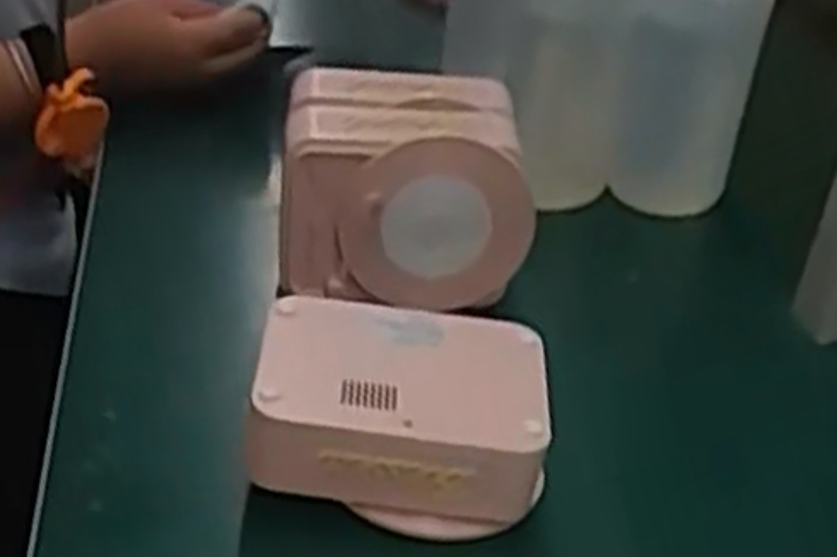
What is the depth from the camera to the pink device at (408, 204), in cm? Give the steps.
Edge pixels: (279, 207), (536, 207)
True size parallel to the image plane ≈ 14.3 cm
Size in the image = 536 - 279 = 257 px
Focal length ≈ 1280 px
Distance = focal length × true size / size in the image = 1280 × 14.3 / 257 = 71.2 cm
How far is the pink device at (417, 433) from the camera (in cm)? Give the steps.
Edge pixels: (244, 418), (550, 418)
True size parallel to the image plane ≈ 14.0 cm
Size in the image = 550 - 244 = 306 px
Distance = focal length × true size / size in the image = 1280 × 14.0 / 306 = 58.6 cm
